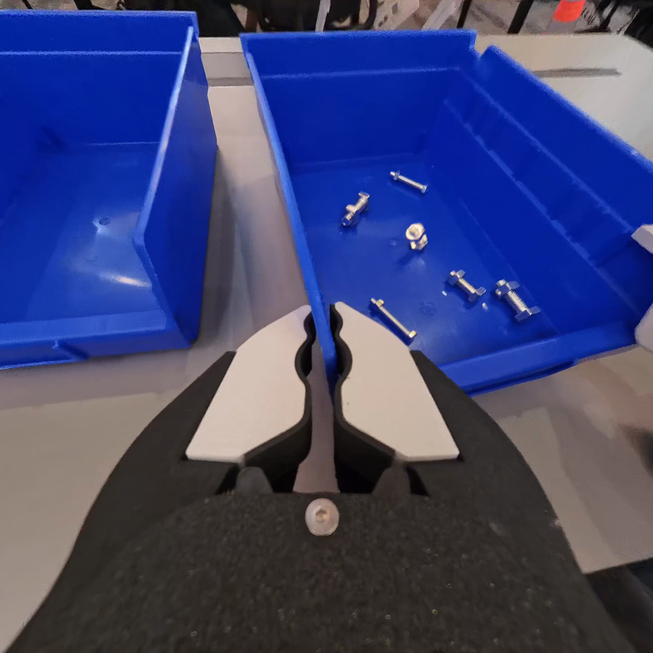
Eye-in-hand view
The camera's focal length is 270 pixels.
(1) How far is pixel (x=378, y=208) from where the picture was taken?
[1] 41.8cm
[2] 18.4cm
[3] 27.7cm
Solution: [3] 27.7cm
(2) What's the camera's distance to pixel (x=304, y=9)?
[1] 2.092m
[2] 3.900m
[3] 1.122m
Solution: [3] 1.122m
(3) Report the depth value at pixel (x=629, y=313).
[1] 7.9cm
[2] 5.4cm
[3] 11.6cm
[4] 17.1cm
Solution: [4] 17.1cm
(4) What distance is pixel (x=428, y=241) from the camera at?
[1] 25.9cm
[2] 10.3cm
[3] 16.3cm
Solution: [1] 25.9cm
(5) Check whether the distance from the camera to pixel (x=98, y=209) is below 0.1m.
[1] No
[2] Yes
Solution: [1] No
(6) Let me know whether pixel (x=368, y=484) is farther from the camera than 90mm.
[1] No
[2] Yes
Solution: [2] Yes
